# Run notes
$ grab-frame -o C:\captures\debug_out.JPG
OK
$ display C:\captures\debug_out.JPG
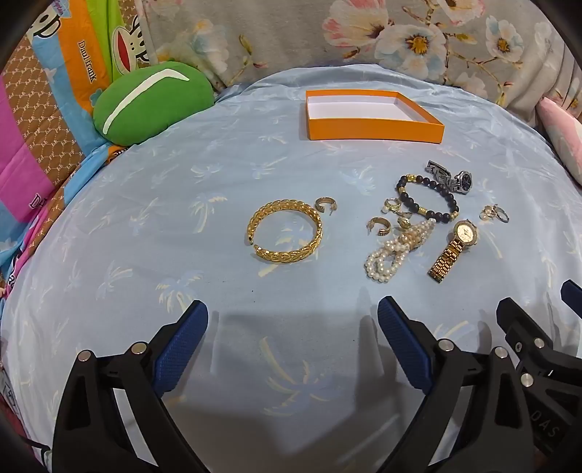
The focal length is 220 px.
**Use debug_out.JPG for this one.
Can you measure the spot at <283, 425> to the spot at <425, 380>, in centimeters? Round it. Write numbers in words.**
Seven centimetres.

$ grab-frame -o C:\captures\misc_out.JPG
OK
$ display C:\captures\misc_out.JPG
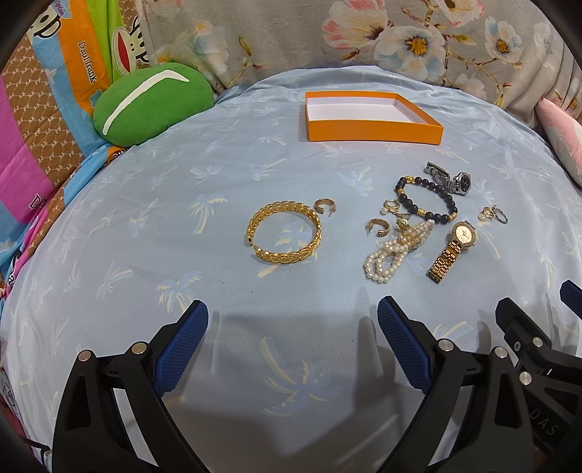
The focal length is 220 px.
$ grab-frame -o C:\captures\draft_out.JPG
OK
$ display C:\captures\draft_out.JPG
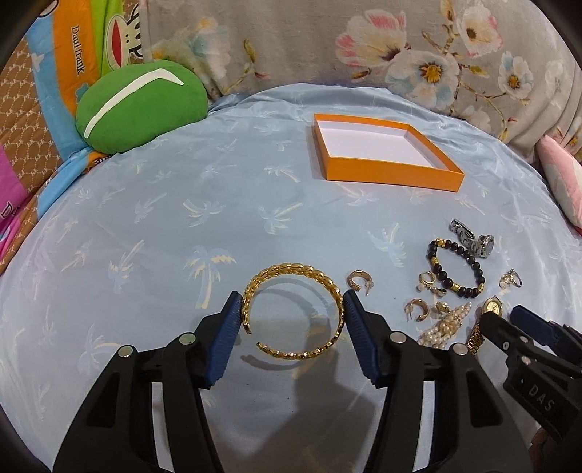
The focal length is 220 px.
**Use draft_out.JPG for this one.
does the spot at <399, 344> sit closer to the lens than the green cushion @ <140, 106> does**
Yes.

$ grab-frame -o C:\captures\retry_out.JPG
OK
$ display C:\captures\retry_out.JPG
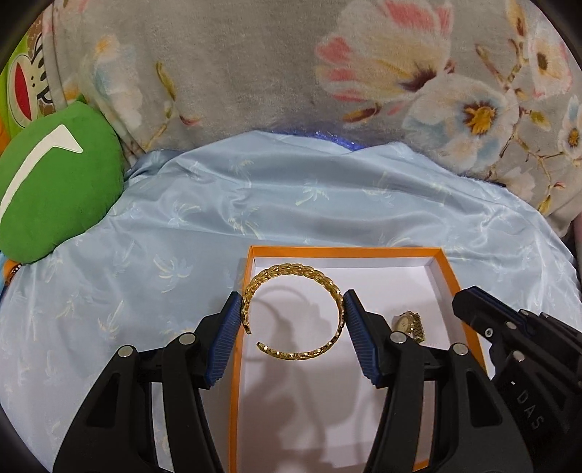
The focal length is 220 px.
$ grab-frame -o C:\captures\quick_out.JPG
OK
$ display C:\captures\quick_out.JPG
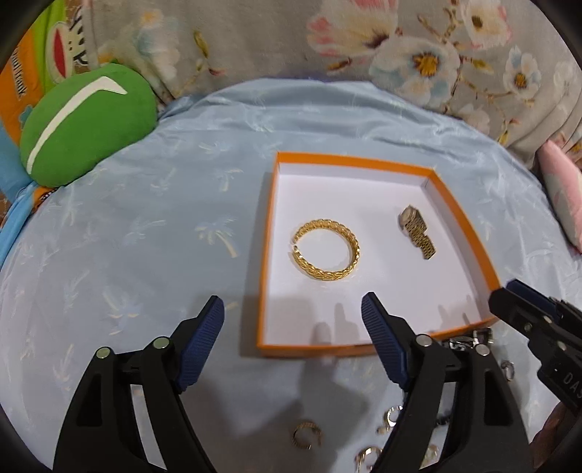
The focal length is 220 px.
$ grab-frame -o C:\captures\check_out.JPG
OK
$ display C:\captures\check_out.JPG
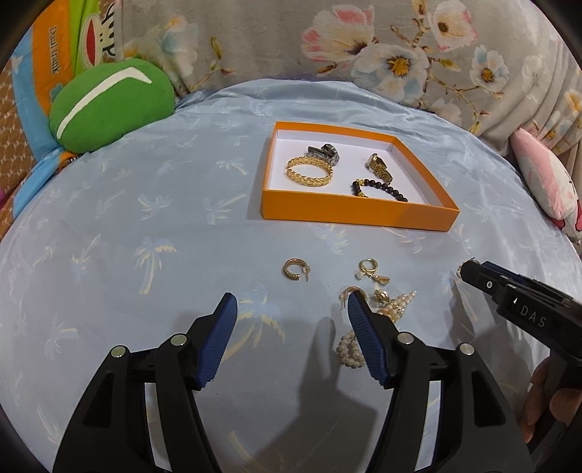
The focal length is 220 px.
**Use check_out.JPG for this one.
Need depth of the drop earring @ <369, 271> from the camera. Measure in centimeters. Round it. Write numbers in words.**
Sixteen centimetres.

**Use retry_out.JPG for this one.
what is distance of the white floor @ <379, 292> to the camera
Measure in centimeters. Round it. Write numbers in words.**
Twenty-one centimetres.

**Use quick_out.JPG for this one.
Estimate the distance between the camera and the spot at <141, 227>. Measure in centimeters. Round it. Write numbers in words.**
Twenty centimetres.

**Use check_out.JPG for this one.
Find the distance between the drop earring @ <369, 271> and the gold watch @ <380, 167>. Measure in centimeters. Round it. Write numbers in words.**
Seventeen centimetres.

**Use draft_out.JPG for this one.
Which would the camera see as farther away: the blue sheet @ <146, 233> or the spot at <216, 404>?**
The blue sheet @ <146, 233>.

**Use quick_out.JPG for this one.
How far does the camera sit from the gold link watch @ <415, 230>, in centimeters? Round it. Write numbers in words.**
Twenty centimetres.

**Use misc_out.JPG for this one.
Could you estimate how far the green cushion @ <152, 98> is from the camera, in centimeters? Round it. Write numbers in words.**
Forty-one centimetres.

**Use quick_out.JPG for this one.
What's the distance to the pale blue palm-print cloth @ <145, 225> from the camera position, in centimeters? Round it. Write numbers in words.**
Twenty centimetres.

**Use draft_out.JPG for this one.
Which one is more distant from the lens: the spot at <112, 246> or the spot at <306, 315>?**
The spot at <112, 246>.

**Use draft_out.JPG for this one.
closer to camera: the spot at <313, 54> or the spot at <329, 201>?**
The spot at <329, 201>.

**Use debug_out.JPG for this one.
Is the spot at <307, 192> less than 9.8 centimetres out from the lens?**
No.

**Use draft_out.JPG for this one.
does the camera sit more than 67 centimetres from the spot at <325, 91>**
No.

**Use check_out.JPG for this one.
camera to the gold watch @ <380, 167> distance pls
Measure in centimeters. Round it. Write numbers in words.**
Twenty-seven centimetres.

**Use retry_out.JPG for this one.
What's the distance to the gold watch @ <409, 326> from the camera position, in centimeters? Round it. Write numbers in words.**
Seventeen centimetres.

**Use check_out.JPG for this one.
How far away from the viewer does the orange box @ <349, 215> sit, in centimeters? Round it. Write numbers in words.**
Twenty centimetres.

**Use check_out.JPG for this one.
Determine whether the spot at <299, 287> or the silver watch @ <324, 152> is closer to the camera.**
The spot at <299, 287>.

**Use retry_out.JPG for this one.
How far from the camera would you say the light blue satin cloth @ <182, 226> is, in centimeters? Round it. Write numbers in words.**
Twenty-five centimetres.

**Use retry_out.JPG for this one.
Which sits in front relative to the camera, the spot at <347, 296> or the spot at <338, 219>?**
The spot at <347, 296>.

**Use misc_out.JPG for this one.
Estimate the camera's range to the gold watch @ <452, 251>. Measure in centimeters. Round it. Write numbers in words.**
Fourteen centimetres.

